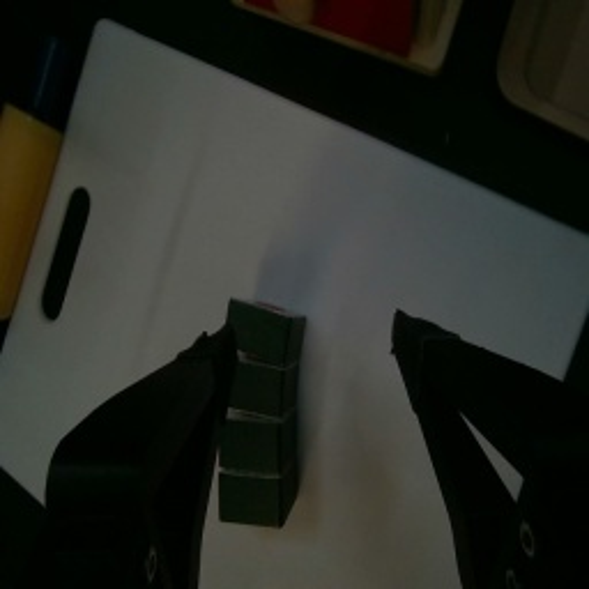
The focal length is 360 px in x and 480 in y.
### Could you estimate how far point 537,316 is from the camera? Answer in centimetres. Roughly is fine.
I'd estimate 20 centimetres.

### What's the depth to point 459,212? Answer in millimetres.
The camera is 209 millimetres from point 459,212.

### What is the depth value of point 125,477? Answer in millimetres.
Approximately 70 millimetres.

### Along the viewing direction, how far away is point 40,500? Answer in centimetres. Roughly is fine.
Approximately 27 centimetres.

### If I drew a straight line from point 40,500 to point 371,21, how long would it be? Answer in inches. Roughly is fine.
I get 13 inches.

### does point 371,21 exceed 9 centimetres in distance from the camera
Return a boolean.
True

